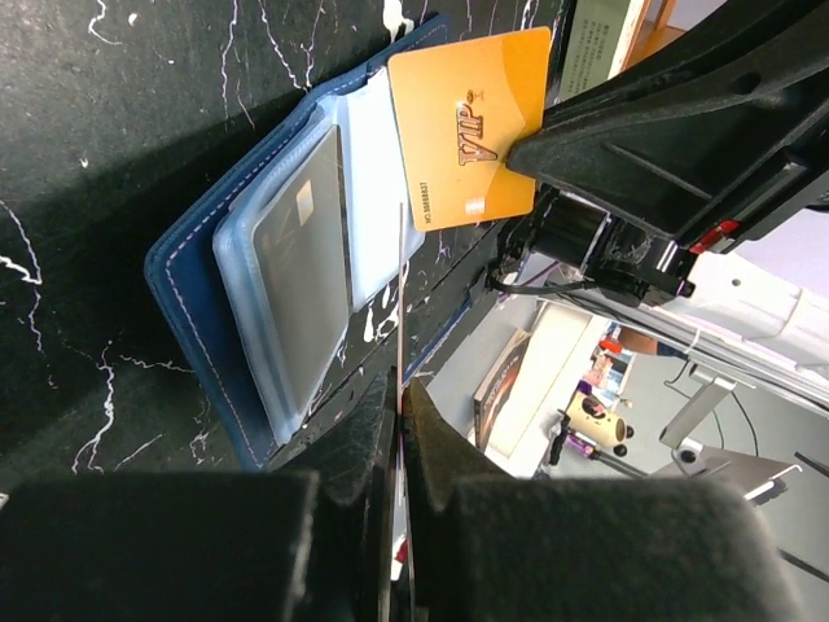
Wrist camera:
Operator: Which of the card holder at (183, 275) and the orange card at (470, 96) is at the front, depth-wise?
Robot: When the card holder at (183, 275) and the orange card at (470, 96) are compared by distance to the camera, the closer is the card holder.
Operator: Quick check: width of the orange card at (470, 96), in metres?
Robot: For the orange card at (470, 96), the width is 0.053m.
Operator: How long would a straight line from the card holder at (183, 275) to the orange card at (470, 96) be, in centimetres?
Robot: As the crow flies, the card holder at (183, 275) to the orange card at (470, 96) is 12.0cm.
